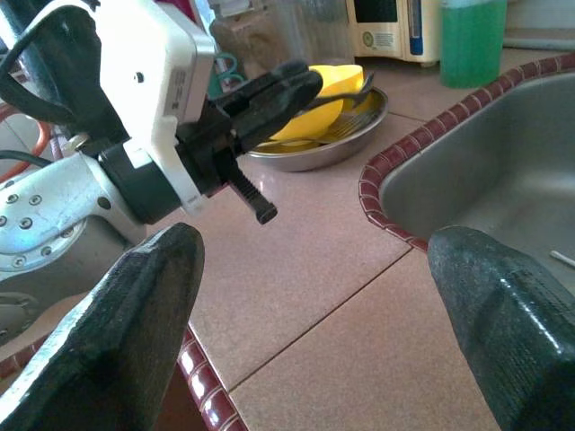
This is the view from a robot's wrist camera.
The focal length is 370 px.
farther object (the surface at (207, 126) | the surface at (235, 67)): the surface at (235, 67)
range to the surface at (563, 215): 0.409 m
camera-to-surface at (242, 76) distance: 0.469 m
measured distance the surface at (235, 67) to the surface at (207, 126): 0.306 m
